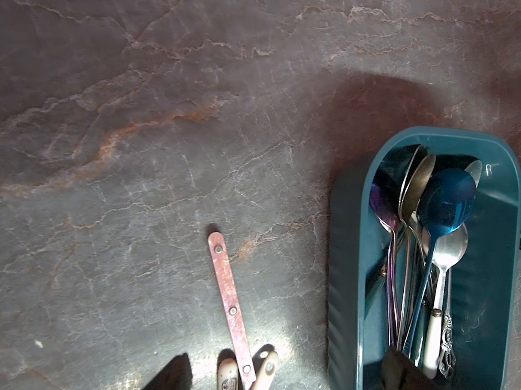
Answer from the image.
> I want to add a text label beside the spoon @ (452, 244) on its side facing the gripper. Should it go to the right or left of the spoon @ (452, 244)?
left
> Does a leftward nudge carry the spoon @ (452, 244) away from the centre or toward the centre of the image?
toward the centre
